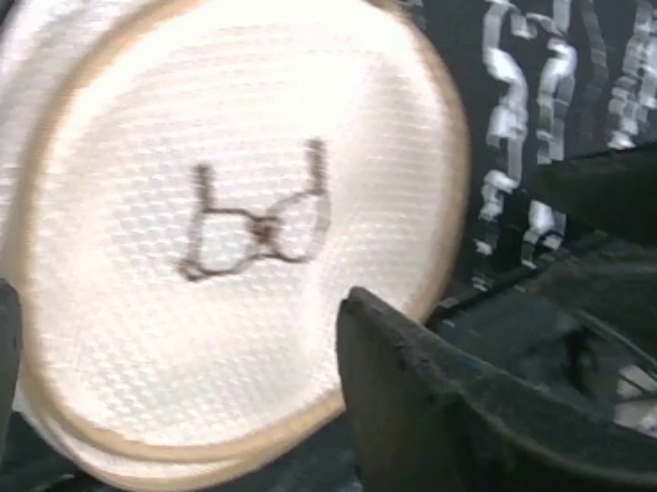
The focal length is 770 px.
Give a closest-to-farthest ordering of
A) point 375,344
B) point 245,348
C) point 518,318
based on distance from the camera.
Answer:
point 375,344 → point 245,348 → point 518,318

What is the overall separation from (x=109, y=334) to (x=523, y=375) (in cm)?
28.2

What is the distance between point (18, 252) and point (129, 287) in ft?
0.121

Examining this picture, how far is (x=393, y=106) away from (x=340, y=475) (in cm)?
18.2

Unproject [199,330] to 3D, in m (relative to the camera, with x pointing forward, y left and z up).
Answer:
(0.236, 0.040, -0.026)

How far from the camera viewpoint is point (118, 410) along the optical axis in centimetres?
22.6

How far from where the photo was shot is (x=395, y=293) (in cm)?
28.7

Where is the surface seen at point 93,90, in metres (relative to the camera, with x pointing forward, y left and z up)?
(0.185, 0.058, 0.039)

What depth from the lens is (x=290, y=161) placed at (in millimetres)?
236

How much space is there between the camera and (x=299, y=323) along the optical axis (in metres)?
0.262

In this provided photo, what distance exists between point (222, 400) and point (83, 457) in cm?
4.9

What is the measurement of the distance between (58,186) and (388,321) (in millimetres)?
104

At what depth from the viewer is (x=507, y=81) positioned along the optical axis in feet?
1.227

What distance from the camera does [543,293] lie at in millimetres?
233

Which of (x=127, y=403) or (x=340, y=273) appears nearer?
(x=127, y=403)

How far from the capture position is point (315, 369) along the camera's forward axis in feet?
0.899

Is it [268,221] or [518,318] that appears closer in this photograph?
[268,221]

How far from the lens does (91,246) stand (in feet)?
0.661

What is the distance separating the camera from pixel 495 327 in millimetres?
413

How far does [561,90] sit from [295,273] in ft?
0.700

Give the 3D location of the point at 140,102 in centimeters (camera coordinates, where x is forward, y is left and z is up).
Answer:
(19.5, 4.9, 3.8)

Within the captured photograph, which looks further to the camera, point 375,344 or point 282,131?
point 282,131

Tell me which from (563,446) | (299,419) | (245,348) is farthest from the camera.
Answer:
(299,419)
